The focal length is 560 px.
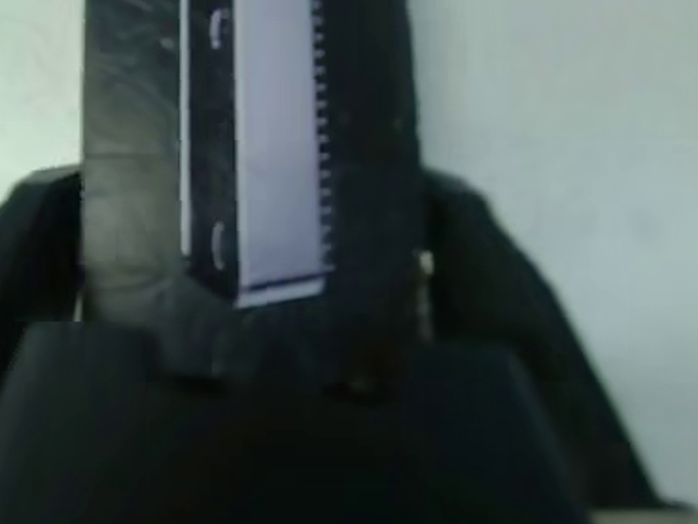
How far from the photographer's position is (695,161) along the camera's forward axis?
0.399ft

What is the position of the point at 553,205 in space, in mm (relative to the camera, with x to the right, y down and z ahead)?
(37, -11, 114)

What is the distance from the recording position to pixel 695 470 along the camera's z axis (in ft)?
0.384

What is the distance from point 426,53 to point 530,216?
0.037 metres

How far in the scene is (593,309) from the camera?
0.377ft

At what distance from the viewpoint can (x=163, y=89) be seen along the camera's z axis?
8.1cm

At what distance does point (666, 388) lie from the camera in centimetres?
11.7

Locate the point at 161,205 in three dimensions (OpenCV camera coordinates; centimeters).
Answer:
(-2.8, -0.8, 8.0)

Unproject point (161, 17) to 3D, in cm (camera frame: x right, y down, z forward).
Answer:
(-2.9, -3.8, 8.2)

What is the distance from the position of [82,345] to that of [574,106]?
0.335 ft

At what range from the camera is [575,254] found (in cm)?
11.5

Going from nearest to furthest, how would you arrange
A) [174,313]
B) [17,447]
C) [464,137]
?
[17,447]
[174,313]
[464,137]

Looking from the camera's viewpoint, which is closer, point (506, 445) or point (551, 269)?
point (506, 445)

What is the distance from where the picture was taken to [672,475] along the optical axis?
4.57 inches

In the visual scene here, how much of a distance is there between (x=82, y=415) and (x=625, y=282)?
102mm

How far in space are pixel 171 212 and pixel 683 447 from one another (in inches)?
4.02

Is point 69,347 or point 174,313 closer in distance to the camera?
point 69,347

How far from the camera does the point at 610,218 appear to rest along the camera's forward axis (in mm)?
117

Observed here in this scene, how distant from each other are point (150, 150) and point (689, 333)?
0.104 meters

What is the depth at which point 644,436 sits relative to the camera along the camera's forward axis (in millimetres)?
116

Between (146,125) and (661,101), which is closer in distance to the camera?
(146,125)

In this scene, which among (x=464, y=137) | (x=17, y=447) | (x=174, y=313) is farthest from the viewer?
(x=464, y=137)
